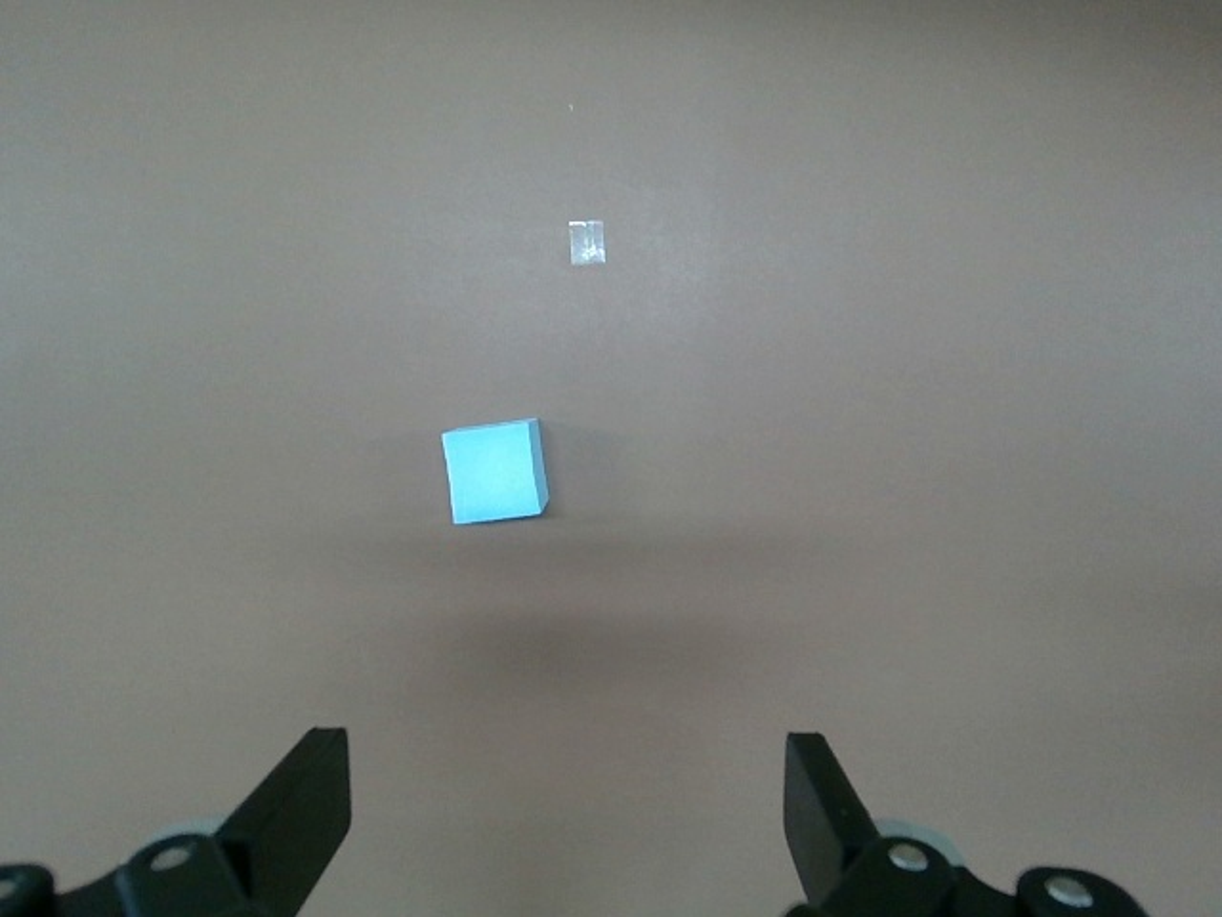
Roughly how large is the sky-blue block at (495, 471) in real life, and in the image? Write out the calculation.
True span ≈ 6.3 cm
Edge pixels: (449, 478), (544, 465)
Span in the image = √((544 - 449)² + (478 - 465)²) = 96 px
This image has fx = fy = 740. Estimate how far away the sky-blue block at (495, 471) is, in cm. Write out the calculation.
Distance from the camera = focal length × true span / span in the image = 740 × 6.3 / 96 = 48.6 cm
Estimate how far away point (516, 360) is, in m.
0.539
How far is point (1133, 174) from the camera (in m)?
0.527
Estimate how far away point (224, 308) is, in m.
0.531
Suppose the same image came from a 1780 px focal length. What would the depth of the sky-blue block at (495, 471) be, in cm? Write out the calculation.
Distance from the camera = focal length × true span / span in the image = 1780 × 6.3 / 96 = 116.8 cm
